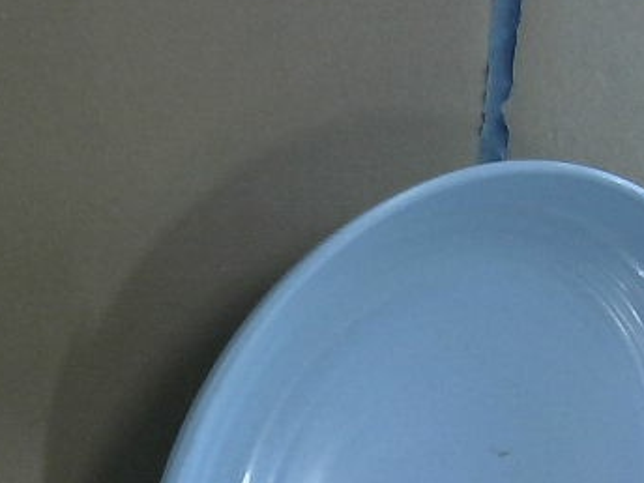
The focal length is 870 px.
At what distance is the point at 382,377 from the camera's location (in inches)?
8.78

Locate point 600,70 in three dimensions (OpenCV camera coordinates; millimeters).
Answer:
(79, -49, 262)

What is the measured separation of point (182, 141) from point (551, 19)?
116 millimetres

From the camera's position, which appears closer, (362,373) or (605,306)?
(362,373)

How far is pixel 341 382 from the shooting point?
0.216 meters

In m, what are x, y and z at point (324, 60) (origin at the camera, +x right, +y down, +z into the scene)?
(0.001, -0.044, 0.214)

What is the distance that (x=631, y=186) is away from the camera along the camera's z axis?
232mm

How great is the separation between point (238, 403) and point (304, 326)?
0.078ft

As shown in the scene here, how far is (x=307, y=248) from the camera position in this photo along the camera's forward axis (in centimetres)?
21.5

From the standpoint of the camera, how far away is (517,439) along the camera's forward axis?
0.817 feet

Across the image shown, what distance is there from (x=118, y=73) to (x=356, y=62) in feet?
0.203

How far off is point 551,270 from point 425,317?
42mm

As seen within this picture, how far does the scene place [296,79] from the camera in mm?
211

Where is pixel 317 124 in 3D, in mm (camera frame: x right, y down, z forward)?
(-1, -29, 214)

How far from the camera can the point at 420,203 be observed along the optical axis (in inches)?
7.80

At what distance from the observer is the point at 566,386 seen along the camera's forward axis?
25.7 centimetres

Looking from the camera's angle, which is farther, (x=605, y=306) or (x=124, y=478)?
(x=605, y=306)

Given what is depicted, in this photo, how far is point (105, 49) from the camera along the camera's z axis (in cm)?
18.6

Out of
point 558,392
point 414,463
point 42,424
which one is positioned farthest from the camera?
point 558,392

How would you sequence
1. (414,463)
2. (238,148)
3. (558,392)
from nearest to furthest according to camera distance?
(238,148) < (414,463) < (558,392)

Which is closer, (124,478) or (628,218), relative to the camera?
(124,478)

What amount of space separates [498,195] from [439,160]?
0.024m

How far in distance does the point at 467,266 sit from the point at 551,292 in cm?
3.3
